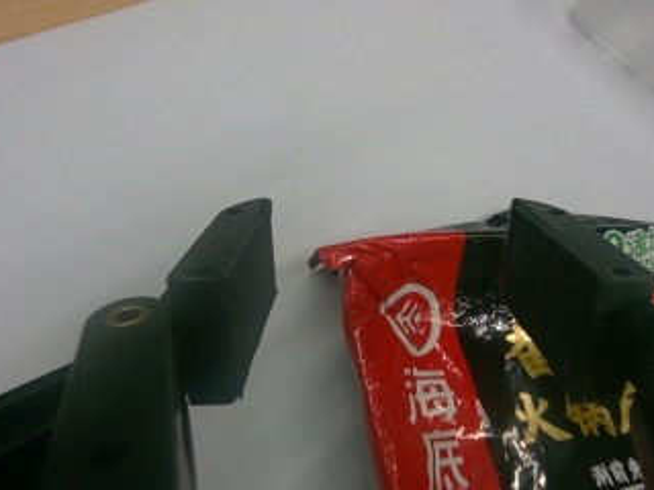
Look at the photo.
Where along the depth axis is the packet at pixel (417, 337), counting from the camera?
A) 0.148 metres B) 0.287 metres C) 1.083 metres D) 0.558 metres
A
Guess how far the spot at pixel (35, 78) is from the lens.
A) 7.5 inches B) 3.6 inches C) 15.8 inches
A
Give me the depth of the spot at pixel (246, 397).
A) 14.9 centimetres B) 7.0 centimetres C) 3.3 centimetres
A
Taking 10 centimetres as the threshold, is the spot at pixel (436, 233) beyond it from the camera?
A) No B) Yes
B
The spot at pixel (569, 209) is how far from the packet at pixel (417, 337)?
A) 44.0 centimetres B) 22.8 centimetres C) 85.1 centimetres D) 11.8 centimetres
D
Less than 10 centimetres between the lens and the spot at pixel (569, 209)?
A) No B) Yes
A
